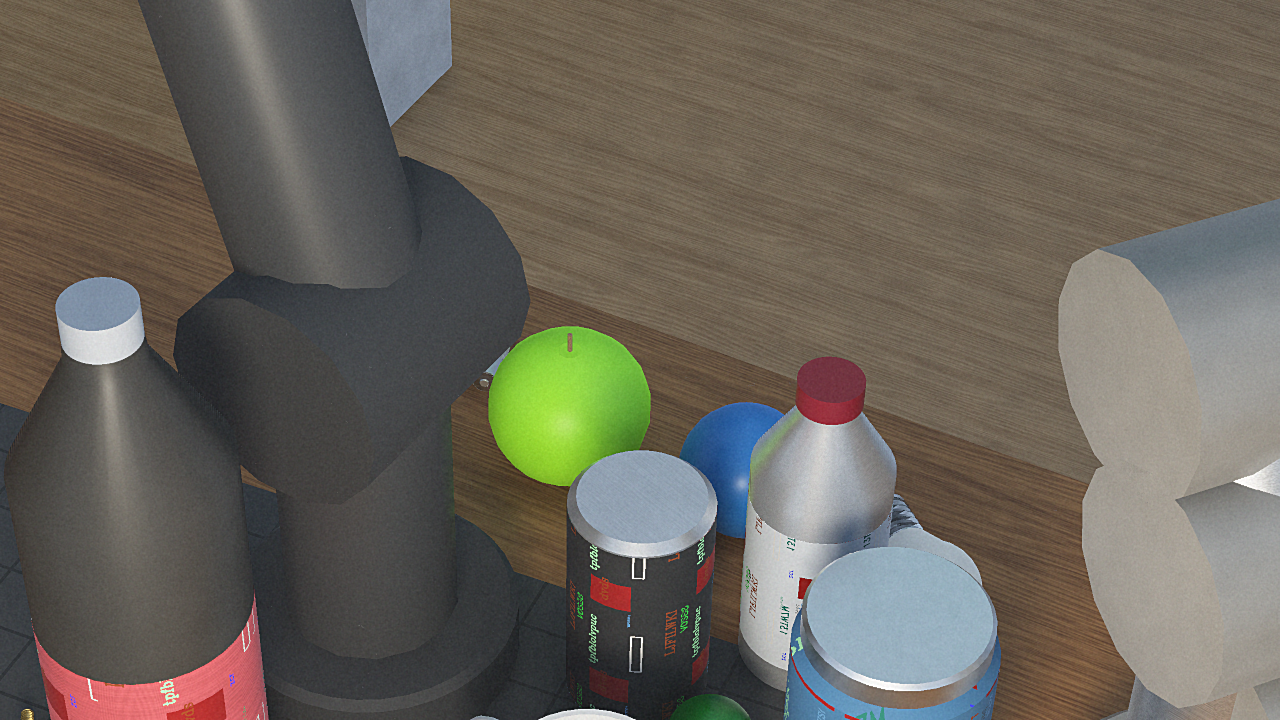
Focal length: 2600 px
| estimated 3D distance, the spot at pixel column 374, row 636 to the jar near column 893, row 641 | 0.245m |
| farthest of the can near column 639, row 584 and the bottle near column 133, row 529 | The can |
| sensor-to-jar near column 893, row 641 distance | 1.067m |
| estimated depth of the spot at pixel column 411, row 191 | 1.087m |
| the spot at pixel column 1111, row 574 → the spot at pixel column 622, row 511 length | 0.221m |
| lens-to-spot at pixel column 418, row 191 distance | 1.087m |
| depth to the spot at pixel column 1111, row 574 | 1.024m |
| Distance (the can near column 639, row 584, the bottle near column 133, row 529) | 0.255m |
